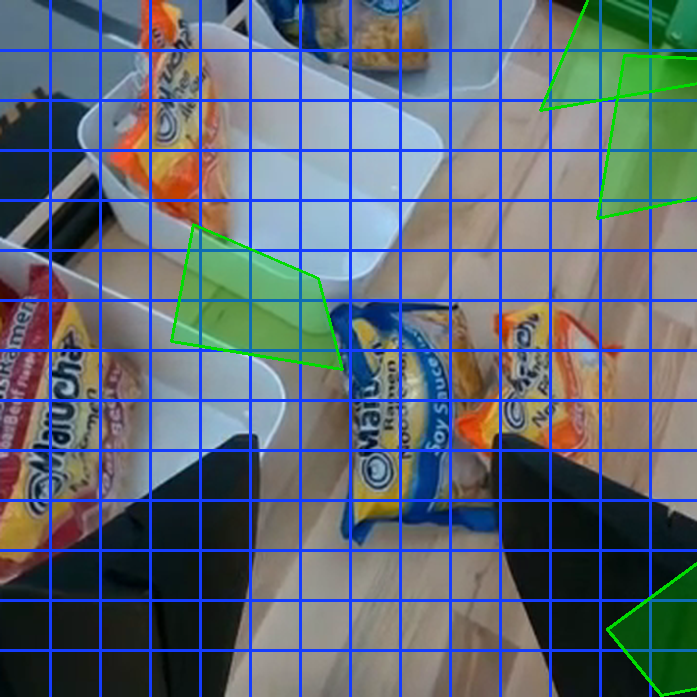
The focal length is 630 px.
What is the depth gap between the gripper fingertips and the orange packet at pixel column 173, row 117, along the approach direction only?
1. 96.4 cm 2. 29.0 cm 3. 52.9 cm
2.
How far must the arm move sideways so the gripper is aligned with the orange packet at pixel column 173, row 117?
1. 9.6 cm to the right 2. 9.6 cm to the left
2.
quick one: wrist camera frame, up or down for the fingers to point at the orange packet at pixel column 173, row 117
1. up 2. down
1.
